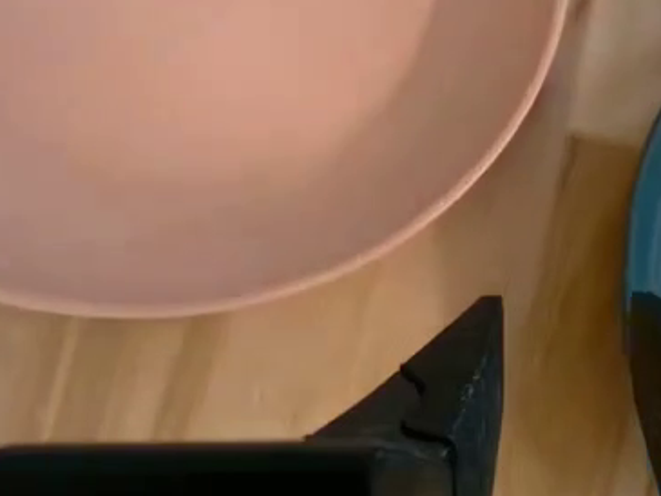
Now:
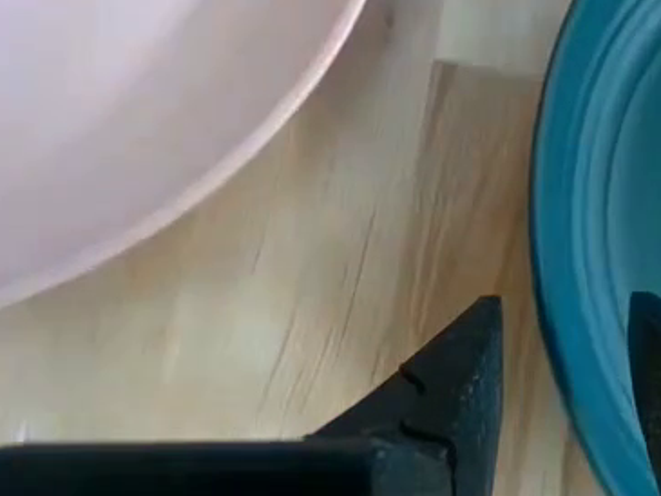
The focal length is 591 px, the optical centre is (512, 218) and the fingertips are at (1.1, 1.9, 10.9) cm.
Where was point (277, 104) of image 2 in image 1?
[462, 177]
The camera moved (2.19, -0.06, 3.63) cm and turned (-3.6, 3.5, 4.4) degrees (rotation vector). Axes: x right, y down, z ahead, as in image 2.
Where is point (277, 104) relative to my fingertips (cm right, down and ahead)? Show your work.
Match in image 1: (462, 177)
Lens distortion: small
Without the rotation = (462, 177) rotated by (3.6, -3.5, -4.4) degrees = (421, 144)
Disparity in x = 421 - 277 = 144 px
Pixels from centre = 421 - 512 = -91 px
Depth = (focal length * move right - pixels from centre * move ahead) / disparity = (591 * 2.19 - (-91) * 3.63) / 144 = (1294.29 - (-330.33)) / 144 = 1624.62 / 144 = 11.3 cm
Right of the camera = (x - centre x) * depth / focal length = (277 - 512) * 11.3 / 591 = -4.5 cm
Down from the camera = (y - centre y) * depth / focal length = (104 - 218) * 11.3 / 591 = -2.2 cm
From the fingertips = (right, down, depth) - fingertips = (-4.5, -2.2, 11.3) - (1.1, 1.9, 10.9) = (-5.6, -4.1, 0.4) cm
Between the fingers? no
